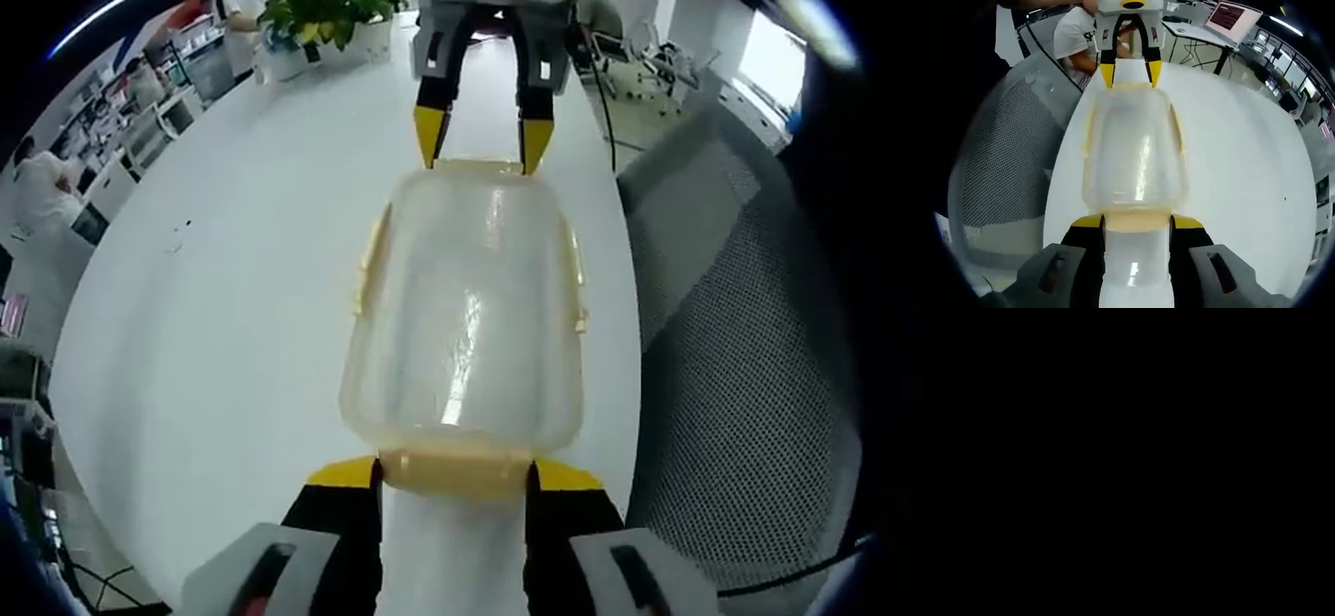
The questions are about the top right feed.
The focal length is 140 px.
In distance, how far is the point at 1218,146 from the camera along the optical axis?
25.4 cm

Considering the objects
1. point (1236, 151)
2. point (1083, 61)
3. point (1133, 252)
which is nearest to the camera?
point (1133, 252)

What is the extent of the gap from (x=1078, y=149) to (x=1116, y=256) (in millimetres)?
196

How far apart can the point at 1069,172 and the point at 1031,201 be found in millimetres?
102

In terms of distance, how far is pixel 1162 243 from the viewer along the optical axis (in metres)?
0.17

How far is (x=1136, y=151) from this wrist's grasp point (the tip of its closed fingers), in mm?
83

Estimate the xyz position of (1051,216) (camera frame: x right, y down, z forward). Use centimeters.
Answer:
(-14.2, 10.4, 18.3)

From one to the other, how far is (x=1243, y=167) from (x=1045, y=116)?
0.44m

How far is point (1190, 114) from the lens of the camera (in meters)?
0.29

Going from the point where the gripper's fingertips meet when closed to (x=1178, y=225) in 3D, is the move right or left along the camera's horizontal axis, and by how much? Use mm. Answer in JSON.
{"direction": "right", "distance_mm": 22}

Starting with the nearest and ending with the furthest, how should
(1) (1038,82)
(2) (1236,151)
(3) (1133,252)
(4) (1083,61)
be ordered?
(3) (1133,252), (1) (1038,82), (2) (1236,151), (4) (1083,61)

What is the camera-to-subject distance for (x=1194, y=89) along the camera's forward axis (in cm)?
33.9

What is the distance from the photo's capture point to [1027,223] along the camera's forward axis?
169 mm

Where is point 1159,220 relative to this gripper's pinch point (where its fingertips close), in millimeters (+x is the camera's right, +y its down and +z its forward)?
(11, 4, -14)

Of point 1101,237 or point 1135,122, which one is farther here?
point 1135,122

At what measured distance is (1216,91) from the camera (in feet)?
1.15

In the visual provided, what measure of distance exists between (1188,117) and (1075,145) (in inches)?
9.73

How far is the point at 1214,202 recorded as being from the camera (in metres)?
0.20

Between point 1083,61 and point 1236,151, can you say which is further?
point 1083,61

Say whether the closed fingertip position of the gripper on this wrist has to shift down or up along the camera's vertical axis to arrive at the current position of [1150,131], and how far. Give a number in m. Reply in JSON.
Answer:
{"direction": "up", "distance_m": 0.090}

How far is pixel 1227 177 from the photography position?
8.75 inches

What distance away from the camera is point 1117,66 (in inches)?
15.03

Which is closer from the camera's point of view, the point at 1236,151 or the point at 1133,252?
the point at 1133,252

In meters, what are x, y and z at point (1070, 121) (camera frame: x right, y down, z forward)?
(-0.142, -0.078, 0.271)

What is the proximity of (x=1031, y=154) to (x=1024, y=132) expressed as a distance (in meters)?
0.04

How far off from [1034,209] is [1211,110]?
1.519ft

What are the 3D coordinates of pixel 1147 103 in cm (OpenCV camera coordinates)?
(2.0, -8.6, 20.9)
